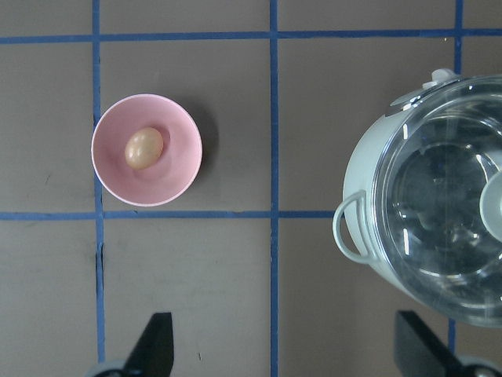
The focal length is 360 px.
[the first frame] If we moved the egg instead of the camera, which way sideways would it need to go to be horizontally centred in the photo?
Right.
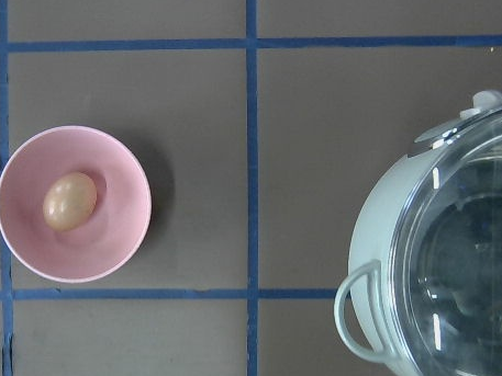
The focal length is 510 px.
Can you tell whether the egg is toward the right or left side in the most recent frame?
Left.
